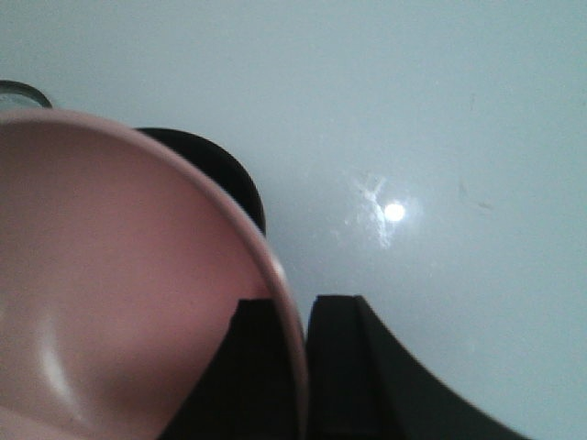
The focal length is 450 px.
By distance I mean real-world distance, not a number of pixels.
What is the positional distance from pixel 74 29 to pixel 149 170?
1.457ft

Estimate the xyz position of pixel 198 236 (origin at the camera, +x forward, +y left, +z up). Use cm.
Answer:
(13.5, 2.8, -0.8)

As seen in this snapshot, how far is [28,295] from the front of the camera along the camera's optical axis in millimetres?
140

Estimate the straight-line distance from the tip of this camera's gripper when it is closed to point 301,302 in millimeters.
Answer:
193

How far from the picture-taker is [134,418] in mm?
146

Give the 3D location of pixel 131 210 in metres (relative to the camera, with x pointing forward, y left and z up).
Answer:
(0.133, 0.047, 0.000)

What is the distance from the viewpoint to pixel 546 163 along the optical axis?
0.34 meters

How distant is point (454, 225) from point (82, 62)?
0.39 m

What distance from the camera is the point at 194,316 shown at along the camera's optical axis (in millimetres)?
141

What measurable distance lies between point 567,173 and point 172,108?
12.91 inches

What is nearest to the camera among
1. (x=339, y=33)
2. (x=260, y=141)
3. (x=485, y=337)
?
(x=485, y=337)

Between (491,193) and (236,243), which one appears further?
(491,193)

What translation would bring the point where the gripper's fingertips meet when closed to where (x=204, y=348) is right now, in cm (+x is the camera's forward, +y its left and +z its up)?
(2.5, 3.0, -1.2)

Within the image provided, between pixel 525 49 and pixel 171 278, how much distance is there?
39.7cm

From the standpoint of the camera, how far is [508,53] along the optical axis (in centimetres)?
40.5

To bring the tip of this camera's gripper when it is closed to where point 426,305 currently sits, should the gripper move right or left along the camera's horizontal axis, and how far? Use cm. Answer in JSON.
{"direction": "right", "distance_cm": 8.6}

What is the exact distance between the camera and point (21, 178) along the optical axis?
0.396 feet

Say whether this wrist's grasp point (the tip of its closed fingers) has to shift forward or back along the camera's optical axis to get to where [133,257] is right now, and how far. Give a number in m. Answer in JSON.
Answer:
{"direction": "forward", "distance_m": 0.022}

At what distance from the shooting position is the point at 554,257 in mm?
308

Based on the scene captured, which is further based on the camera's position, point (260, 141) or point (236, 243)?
point (260, 141)

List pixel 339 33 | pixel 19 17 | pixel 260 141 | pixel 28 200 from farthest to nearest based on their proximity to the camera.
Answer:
pixel 19 17
pixel 339 33
pixel 260 141
pixel 28 200

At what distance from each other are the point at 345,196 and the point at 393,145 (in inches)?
2.48

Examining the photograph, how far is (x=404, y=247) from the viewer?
0.32 m

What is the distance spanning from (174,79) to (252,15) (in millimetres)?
110

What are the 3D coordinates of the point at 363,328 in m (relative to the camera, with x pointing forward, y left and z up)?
(0.095, -0.015, -0.025)

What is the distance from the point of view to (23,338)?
14.2 cm

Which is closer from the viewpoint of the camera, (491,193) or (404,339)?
(404,339)
